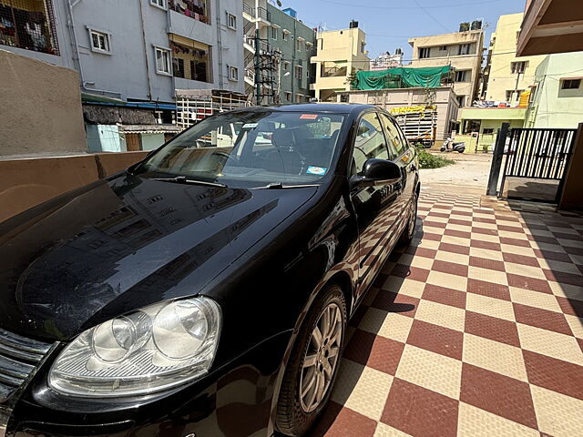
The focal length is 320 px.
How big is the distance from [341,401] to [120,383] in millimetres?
1175

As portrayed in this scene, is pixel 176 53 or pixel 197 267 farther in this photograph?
pixel 176 53

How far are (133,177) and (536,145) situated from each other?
21.9 ft

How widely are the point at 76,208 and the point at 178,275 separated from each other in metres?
0.94

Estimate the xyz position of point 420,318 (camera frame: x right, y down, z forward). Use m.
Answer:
(0.94, 0.73, 2.37)

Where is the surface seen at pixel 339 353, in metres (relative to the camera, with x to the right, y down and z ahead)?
(0.25, 0.70, 1.69)

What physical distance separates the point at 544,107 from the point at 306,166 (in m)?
23.5

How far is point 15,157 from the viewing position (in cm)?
358

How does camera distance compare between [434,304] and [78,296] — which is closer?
[78,296]

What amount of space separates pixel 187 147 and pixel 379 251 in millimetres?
1573

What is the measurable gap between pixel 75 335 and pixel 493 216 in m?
5.59

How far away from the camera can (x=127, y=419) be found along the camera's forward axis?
31.6 inches

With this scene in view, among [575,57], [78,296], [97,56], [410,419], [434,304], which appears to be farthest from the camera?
[575,57]

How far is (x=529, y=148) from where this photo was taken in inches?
230

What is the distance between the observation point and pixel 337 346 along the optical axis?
5.43 ft

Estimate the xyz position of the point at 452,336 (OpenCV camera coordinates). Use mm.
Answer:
(1076, 789, 2174)

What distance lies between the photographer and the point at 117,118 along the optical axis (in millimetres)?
12703

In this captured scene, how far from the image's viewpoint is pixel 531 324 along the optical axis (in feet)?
7.59

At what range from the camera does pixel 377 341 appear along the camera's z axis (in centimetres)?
211

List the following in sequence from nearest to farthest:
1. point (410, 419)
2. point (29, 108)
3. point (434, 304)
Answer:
point (410, 419) < point (434, 304) < point (29, 108)

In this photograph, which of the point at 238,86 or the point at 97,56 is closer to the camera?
the point at 97,56

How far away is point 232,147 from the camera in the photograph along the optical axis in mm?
2209

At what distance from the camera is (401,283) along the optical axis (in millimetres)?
2887
